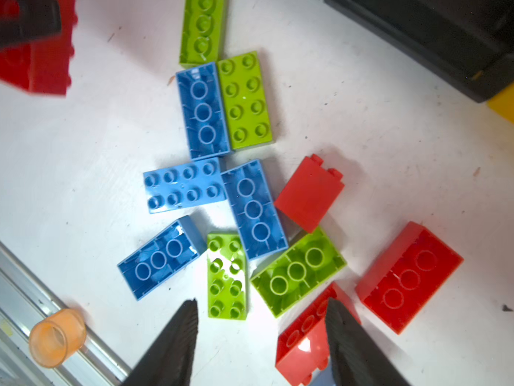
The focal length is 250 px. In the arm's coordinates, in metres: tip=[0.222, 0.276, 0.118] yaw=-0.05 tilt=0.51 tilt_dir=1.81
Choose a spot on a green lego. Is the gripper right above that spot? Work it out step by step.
Green lego: at (226, 258)
Where the gripper would land: (274, 251)
Error right in the image ~ -0.040 m
Error up in the image ~ -0.010 m
Image right, in the arm's axes = (cos(yaw), sin(yaw)) = (cos(-0.05), sin(-0.05)) = (0.999, -0.050)
Image up, in the arm's axes = (-sin(yaw), cos(yaw)) = (0.050, 0.999)
Move = error right * image right + error up * image up = -0.040 * (0.999, -0.050) + (-0.010) * (0.050, 0.999) = (-0.040, -0.008) m
Target = tip + move = (0.222, 0.276) + (-0.040, -0.008) = (0.182, 0.268) m
Length of the move = sqrt((-0.040)**2 + (-0.008)**2) = 0.041 m
Lined up (within 0.02 m)? 0.041 >= 0.02, so no
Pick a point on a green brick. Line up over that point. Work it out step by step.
Green brick: at (312, 261)
Where the gripper would land: (274, 251)
Error right in the image ~ 0.027 m
Error up in the image ~ -0.007 m
Image right, in the arm's axes = (cos(yaw), sin(yaw)) = (cos(-0.05), sin(-0.05)) = (0.999, -0.050)
Image up, in the arm's axes = (-sin(yaw), cos(yaw)) = (0.050, 0.999)
Move = error right * image right + error up * image up = 0.027 * (0.999, -0.050) + (-0.007) * (0.050, 0.999) = (0.027, -0.008) m
Target = tip + move = (0.222, 0.276) + (0.027, -0.008) = (0.249, 0.268) m
Length of the move = sqrt(0.027**2 + (-0.008)**2) = 0.028 m
Lined up before the move (within 0.02 m)? 0.028 >= 0.02, so no
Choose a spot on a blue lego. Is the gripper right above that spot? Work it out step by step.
Blue lego: at (177, 245)
Where the gripper would land: (274, 251)
Error right in the image ~ -0.077 m
Error up in the image ~ -0.001 m
Image right, in the arm's axes = (cos(yaw), sin(yaw)) = (cos(-0.05), sin(-0.05)) = (0.999, -0.050)
Image up, in the arm's axes = (-sin(yaw), cos(yaw)) = (0.050, 0.999)
Move = error right * image right + error up * image up = -0.077 * (0.999, -0.050) + (-0.001) * (0.050, 0.999) = (-0.077, 0.003) m
Target = tip + move = (0.222, 0.276) + (-0.077, 0.003) = (0.145, 0.279) m
Length of the move = sqrt((-0.077)**2 + 0.003**2) = 0.077 m
Lined up (within 0.02 m)? 0.077 >= 0.02, so no
